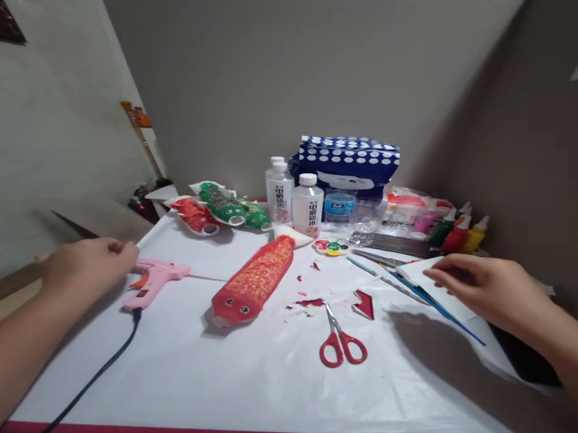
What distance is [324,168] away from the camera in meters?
0.510

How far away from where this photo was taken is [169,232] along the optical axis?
0.592 m

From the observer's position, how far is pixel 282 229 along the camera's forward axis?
0.496m

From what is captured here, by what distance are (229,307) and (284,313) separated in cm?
8.9

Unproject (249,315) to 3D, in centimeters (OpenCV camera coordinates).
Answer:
(-4.7, 16.8, 30.2)

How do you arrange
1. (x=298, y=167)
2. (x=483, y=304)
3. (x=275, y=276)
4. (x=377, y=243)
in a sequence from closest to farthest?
(x=483, y=304) < (x=275, y=276) < (x=377, y=243) < (x=298, y=167)

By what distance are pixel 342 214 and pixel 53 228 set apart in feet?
6.394

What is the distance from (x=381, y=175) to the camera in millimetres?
491

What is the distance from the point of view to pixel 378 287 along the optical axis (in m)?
0.377

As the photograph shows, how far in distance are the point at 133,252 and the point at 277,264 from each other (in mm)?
213

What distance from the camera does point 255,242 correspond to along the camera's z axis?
532 mm

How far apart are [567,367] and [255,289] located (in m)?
0.308

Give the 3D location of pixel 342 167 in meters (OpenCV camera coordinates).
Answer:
(0.115, -0.134, 0.499)

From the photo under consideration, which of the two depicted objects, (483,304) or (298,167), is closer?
(483,304)

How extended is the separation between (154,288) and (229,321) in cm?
16.4

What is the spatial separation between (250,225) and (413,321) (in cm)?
39.9

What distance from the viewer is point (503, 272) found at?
8.06 inches

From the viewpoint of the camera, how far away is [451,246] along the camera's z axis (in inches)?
18.07

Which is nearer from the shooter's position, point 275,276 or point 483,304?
point 483,304

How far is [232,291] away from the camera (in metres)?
0.304

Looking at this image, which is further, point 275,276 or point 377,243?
point 377,243

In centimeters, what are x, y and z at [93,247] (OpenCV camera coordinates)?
(-25.1, 5.6, 34.1)

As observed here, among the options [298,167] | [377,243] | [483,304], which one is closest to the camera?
[483,304]
